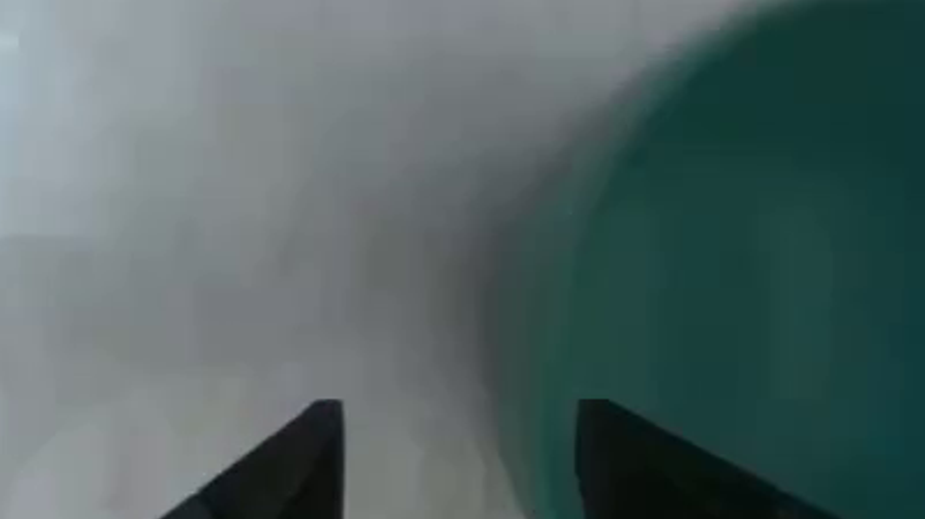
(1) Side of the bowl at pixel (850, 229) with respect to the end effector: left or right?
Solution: Confirmed: right.
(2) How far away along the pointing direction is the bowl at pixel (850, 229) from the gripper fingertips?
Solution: 13.3 centimeters ahead.
